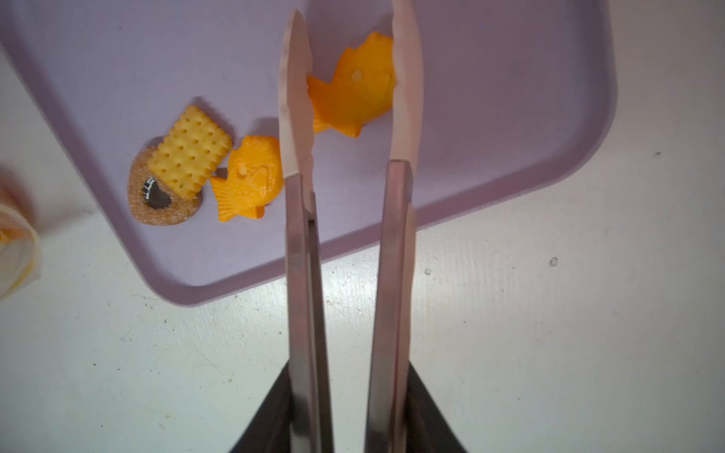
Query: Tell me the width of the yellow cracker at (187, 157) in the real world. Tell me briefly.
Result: The yellow cracker at (187, 157) is approximately 3.5 centimeters in width.
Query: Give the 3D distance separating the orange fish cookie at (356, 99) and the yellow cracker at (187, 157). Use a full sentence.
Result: A string stretched from the orange fish cookie at (356, 99) to the yellow cracker at (187, 157) would measure 11.4 centimeters.
